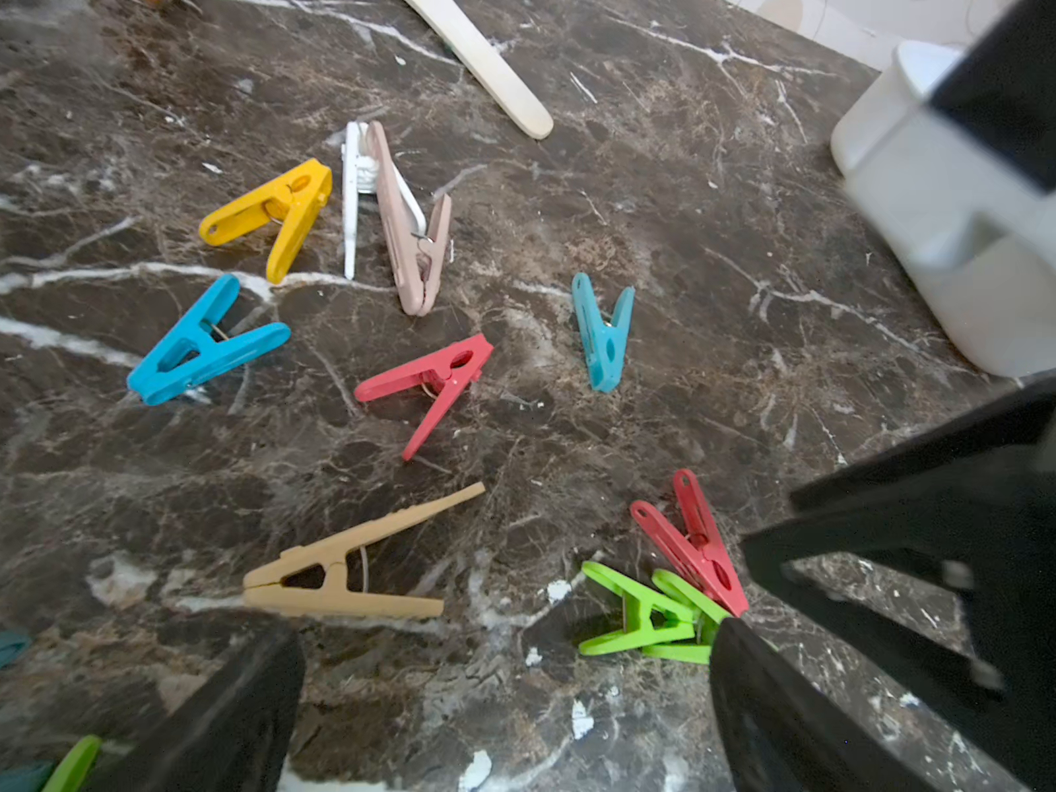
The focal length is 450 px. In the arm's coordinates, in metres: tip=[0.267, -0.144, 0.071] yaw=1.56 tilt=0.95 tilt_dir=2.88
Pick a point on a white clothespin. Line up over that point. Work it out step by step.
White clothespin: at (360, 166)
Going straight down, the gripper lands at: (440, 635)
Offset right in the image ≈ -0.049 m
Offset up in the image ≈ 0.171 m
Image right, in the arm's axes = (cos(yaw), sin(yaw)) = (cos(1.56), sin(1.56)) = (0.011, 1.000)
Image up, in the arm's axes = (-sin(yaw), cos(yaw)) = (-1.000, 0.011)
Move = offset right × image right + offset up × image up = -0.049 × (0.011, 1.000) + 0.171 × (-1.000, 0.011) = (-0.172, -0.047) m
Goal = tip + move = (0.267, -0.144) + (-0.172, -0.047) = (0.095, -0.191) m
Distance to move = √((-0.172)² + (-0.047)²) = 0.178 m
Already lined up (within 0.02 m)? 0.178 ≥ 0.02, so no
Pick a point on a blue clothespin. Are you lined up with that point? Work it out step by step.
Blue clothespin: at (162, 375)
Going straight down, the gripper lands at: (440, 635)
Offset right in the image ≈ -0.098 m
Offset up in the image ≈ 0.072 m
Image right, in the arm's axes = (cos(yaw), sin(yaw)) = (cos(1.56), sin(1.56)) = (0.011, 1.000)
Image up, in the arm's axes = (-sin(yaw), cos(yaw)) = (-1.000, 0.011)
Move = offset right × image right + offset up × image up = -0.098 × (0.011, 1.000) + 0.072 × (-1.000, 0.011) = (-0.073, -0.097) m
Goal = tip + move = (0.267, -0.144) + (-0.073, -0.097) = (0.194, -0.241) m
Distance to move = √((-0.073)² + (-0.097)²) = 0.121 m
Lined up (within 0.02 m)? 0.121 ≥ 0.02, so no
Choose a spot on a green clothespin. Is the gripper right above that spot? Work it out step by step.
Green clothespin: at (642, 600)
Going straight down, the gripper lands at: (440, 635)
Offset right in the image ≈ 0.074 m
Offset up in the image ≈ 0.010 m
Image right, in the arm's axes = (cos(yaw), sin(yaw)) = (cos(1.56), sin(1.56)) = (0.011, 1.000)
Image up, in the arm's axes = (-sin(yaw), cos(yaw)) = (-1.000, 0.011)
Move = offset right × image right + offset up × image up = 0.074 × (0.011, 1.000) + 0.010 × (-1.000, 0.011) = (-0.009, 0.074) m
Goal = tip + move = (0.267, -0.144) + (-0.009, 0.074) = (0.258, -0.070) m
Distance to move = √((-0.009)² + 0.074²) = 0.075 m
Lined up (within 0.02 m)? 0.075 ≥ 0.02, so no
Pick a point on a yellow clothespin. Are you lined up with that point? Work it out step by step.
Yellow clothespin: at (290, 199)
Going straight down, the gripper lands at: (440, 635)
Offset right in the image ≈ -0.073 m
Offset up in the image ≈ 0.147 m
Image right, in the arm's axes = (cos(yaw), sin(yaw)) = (cos(1.56), sin(1.56)) = (0.011, 1.000)
Image up, in the arm's axes = (-sin(yaw), cos(yaw)) = (-1.000, 0.011)
Move = offset right × image right + offset up × image up = -0.073 × (0.011, 1.000) + 0.147 × (-1.000, 0.011) = (-0.148, -0.071) m
Goal = tip + move = (0.267, -0.144) + (-0.148, -0.071) = (0.119, -0.215) m
Distance to move = √((-0.148)² + (-0.071)²) = 0.164 m
Lined up (within 0.02 m)? 0.164 ≥ 0.02, so no
